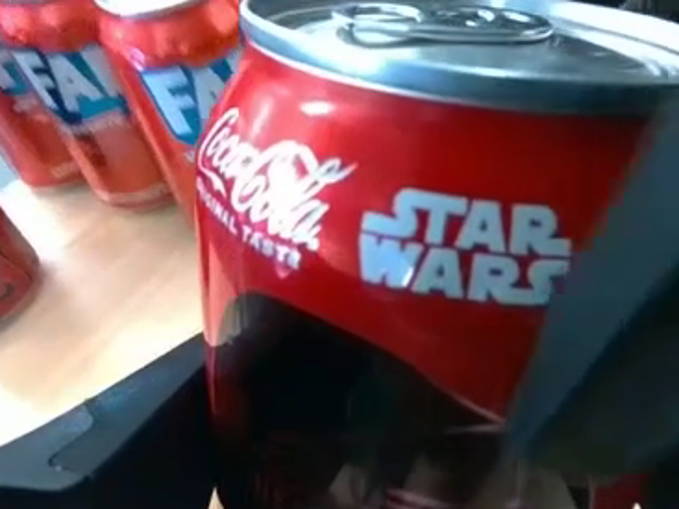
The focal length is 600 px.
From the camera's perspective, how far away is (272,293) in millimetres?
62

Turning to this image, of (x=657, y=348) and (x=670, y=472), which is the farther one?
(x=670, y=472)

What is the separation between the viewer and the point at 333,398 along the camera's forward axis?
0.208 ft

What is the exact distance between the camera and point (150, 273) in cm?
30.0

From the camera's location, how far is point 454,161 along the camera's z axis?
0.170ft

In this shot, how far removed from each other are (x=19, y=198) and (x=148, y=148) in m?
0.113

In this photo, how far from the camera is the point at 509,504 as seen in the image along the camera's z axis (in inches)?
2.54

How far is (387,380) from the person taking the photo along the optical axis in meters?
0.060

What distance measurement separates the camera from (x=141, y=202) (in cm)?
32.2

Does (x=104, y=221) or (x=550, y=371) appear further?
(x=104, y=221)

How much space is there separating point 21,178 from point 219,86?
182 millimetres

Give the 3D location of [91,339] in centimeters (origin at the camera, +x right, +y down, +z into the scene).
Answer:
(-11.3, 3.9, 27.8)

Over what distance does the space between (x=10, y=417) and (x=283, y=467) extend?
231 mm

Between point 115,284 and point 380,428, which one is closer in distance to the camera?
point 380,428

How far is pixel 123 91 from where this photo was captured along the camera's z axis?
0.822ft

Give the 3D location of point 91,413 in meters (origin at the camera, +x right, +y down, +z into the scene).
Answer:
(-0.030, 0.019, 0.073)

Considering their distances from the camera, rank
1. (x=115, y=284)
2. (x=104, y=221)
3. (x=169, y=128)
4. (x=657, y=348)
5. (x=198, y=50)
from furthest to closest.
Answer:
(x=104, y=221)
(x=115, y=284)
(x=169, y=128)
(x=198, y=50)
(x=657, y=348)

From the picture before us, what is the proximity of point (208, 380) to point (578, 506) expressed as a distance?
2.02 inches

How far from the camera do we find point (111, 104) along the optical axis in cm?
27.7

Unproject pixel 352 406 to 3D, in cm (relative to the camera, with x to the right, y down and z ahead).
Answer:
(0.1, 1.6, 6.3)

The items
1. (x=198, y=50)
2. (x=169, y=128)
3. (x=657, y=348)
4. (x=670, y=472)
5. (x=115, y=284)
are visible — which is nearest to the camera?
(x=657, y=348)
